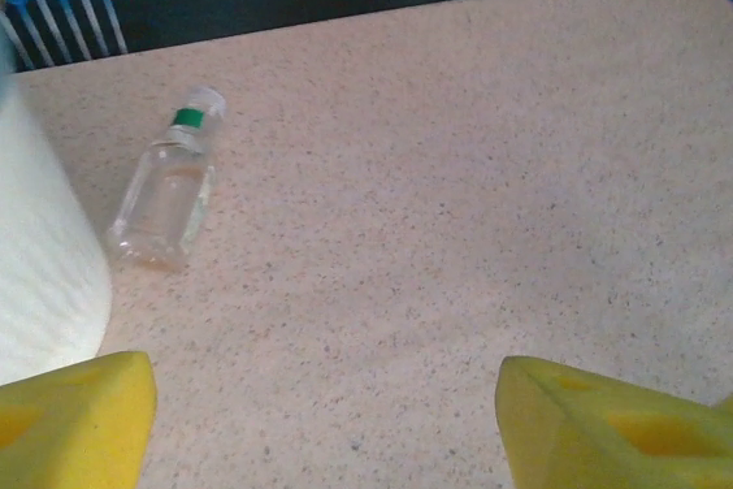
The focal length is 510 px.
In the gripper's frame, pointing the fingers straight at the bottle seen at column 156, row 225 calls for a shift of 5.4in to the left and 5.4in down.
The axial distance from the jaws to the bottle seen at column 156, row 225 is 11.3in.
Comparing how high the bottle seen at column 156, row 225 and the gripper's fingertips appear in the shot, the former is higher.
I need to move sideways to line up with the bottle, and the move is 5.4in to the left.
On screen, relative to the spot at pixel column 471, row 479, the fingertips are higher.
